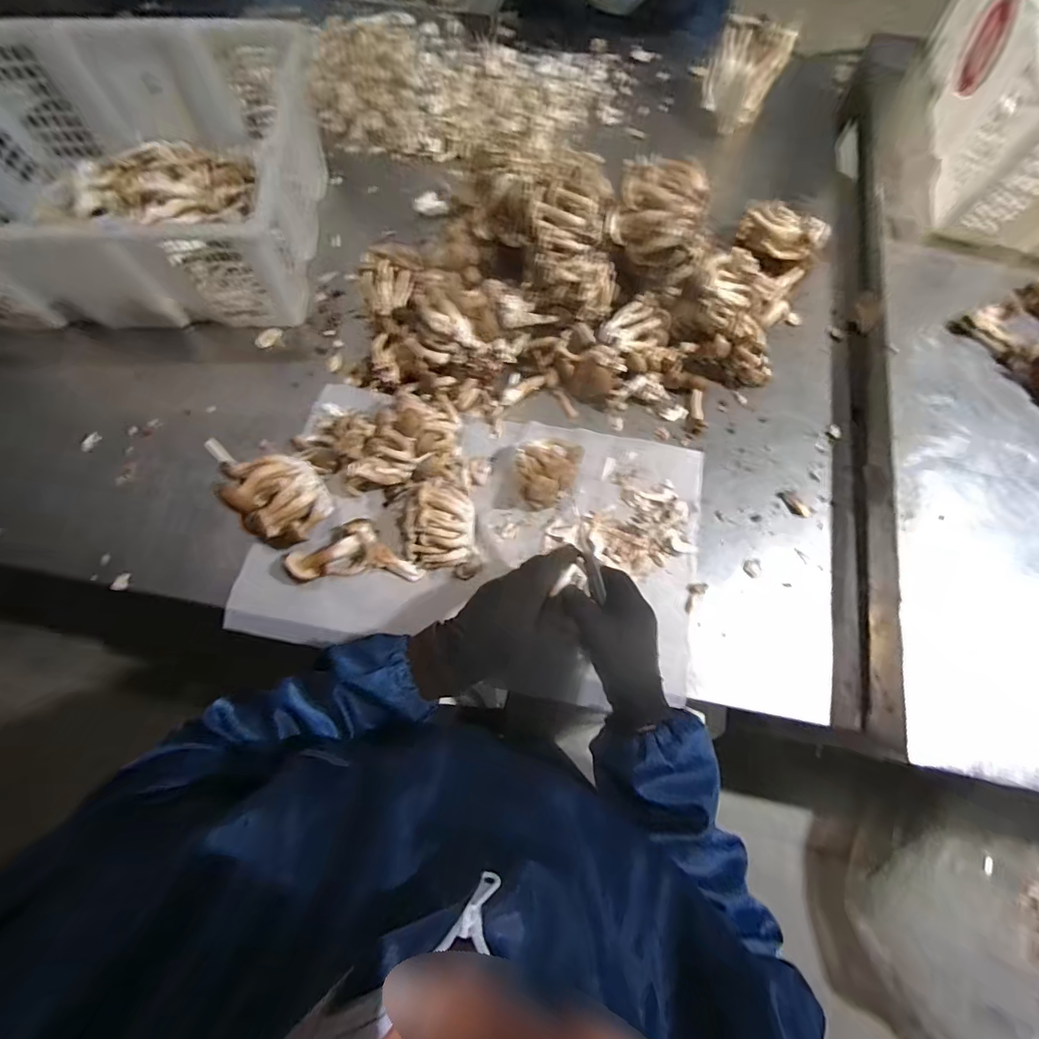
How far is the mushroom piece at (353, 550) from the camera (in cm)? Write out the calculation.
Edge pixels: (283, 569), (423, 570)
Actual span ≈ 15.2 cm
Apparent span = sqrt((423 - 283)^2 + (570 - 569)^2) = 140 px
Focal length ≈ 480 px
Distance from the camera = focal length * actual span / apparent span = 480 * 15.2 / 140 = 52.1 cm
